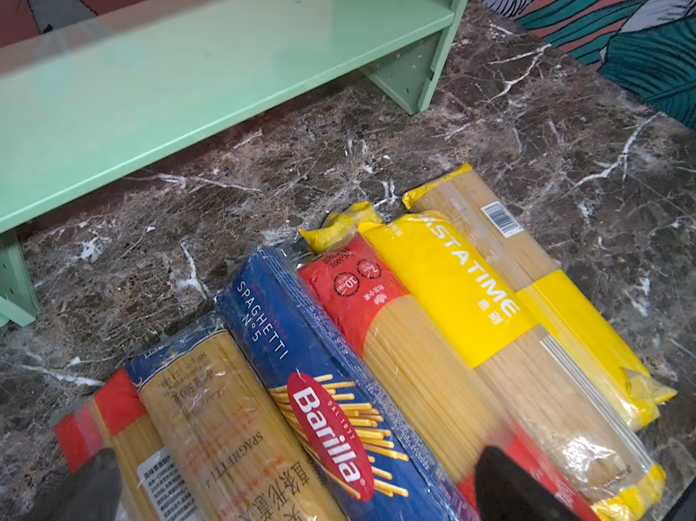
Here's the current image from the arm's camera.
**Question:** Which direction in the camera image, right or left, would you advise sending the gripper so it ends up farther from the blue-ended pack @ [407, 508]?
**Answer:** Left.

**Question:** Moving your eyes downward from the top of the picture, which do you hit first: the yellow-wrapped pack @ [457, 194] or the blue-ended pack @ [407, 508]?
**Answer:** The yellow-wrapped pack.

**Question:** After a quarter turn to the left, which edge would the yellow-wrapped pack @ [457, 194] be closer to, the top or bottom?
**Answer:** Top.

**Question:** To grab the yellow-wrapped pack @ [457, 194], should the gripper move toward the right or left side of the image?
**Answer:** Right.

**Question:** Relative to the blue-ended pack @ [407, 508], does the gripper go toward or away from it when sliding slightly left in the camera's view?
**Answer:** Away from.

